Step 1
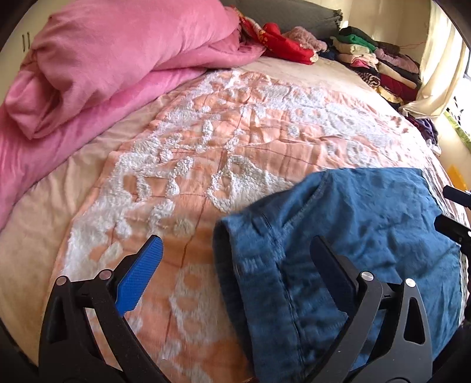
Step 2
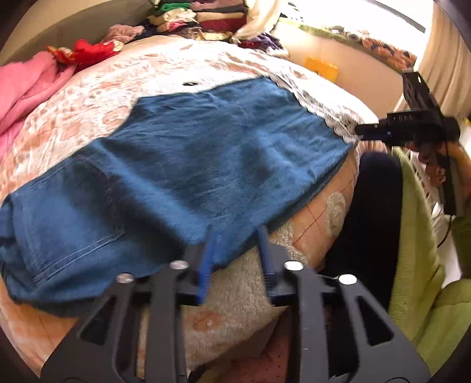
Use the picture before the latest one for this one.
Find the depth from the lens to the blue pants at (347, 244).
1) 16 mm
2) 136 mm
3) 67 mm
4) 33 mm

2

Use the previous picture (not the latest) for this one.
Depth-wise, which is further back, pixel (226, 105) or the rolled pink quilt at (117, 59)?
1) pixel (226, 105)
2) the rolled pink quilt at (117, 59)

1

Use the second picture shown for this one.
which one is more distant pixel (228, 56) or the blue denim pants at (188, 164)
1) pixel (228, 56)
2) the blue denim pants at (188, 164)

1

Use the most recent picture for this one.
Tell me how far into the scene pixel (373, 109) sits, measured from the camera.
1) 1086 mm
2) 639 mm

1

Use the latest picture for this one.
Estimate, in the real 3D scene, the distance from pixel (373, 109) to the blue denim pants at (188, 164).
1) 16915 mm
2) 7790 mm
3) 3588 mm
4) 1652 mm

4

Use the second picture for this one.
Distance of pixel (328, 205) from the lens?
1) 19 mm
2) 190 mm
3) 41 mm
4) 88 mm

2

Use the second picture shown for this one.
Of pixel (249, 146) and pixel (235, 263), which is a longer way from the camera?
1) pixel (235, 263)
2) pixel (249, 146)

2

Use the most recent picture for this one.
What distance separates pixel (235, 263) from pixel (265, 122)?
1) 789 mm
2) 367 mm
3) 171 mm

3

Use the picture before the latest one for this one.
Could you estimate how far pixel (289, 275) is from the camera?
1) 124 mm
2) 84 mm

1

